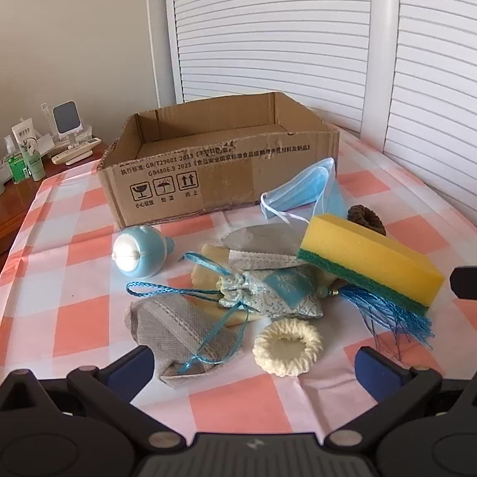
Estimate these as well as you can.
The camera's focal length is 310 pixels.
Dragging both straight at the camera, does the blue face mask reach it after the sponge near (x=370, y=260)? yes
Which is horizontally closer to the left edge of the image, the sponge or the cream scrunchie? the cream scrunchie
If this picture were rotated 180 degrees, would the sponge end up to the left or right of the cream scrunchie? left
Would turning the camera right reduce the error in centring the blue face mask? yes
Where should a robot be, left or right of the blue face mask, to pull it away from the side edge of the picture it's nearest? left
